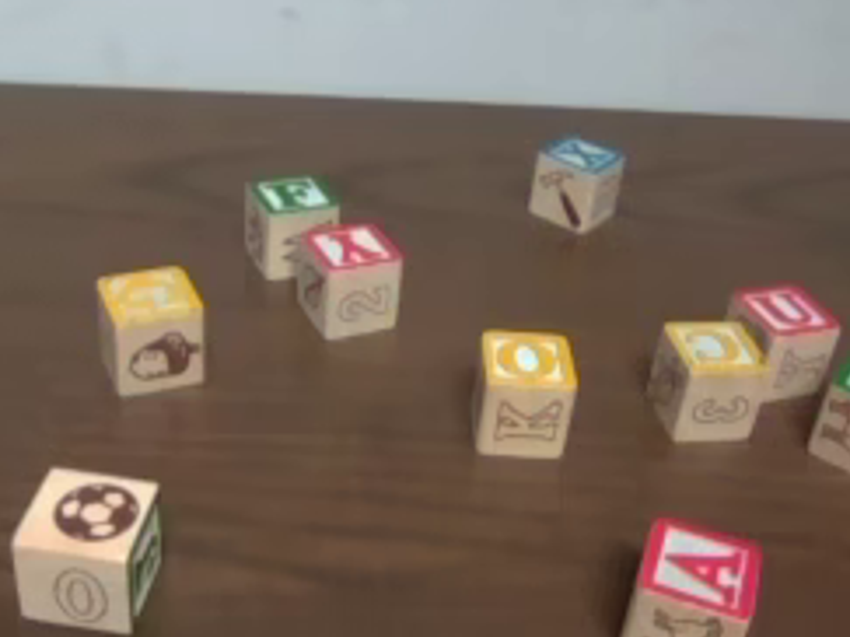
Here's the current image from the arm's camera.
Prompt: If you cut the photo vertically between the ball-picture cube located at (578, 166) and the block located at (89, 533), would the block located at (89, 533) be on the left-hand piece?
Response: yes

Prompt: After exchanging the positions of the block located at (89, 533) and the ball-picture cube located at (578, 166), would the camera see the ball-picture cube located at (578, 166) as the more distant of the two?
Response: no

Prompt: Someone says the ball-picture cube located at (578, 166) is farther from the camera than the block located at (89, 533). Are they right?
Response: yes

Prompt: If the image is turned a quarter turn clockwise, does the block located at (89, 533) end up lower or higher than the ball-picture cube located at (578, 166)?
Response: higher

